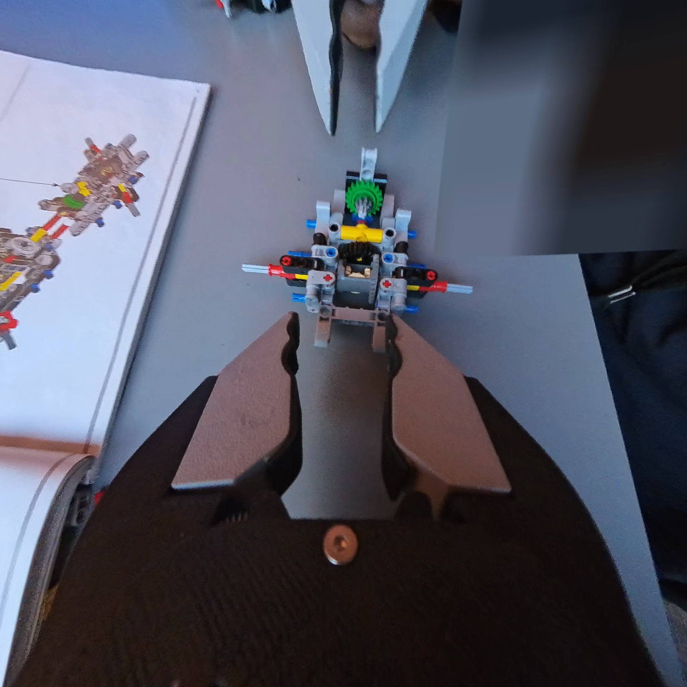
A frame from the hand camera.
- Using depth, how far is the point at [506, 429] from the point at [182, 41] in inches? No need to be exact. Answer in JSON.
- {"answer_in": 14}
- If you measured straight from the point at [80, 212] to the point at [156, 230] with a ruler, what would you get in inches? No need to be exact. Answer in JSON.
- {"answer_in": 2}
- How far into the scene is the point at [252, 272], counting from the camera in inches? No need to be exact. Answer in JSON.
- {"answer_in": 7}
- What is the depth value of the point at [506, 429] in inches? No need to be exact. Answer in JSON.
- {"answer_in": 3}
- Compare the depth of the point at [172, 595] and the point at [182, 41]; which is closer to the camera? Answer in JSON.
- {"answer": "point at [172, 595]"}
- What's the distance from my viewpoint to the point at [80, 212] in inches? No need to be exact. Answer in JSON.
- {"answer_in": 7}
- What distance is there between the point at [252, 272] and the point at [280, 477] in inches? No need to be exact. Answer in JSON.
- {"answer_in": 5}
